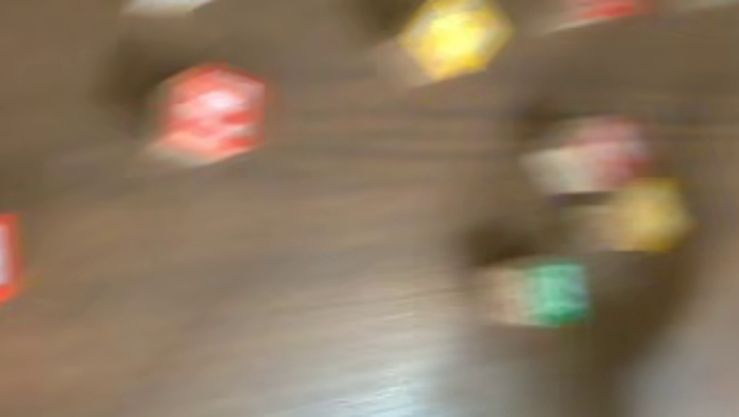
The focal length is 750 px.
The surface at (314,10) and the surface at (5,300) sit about 20.8cm from each other.
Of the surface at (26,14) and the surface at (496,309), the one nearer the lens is the surface at (26,14).
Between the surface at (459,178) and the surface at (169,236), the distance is 17.4cm.
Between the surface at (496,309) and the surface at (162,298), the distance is 20.0cm.
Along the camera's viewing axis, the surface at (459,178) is 43.3cm out.
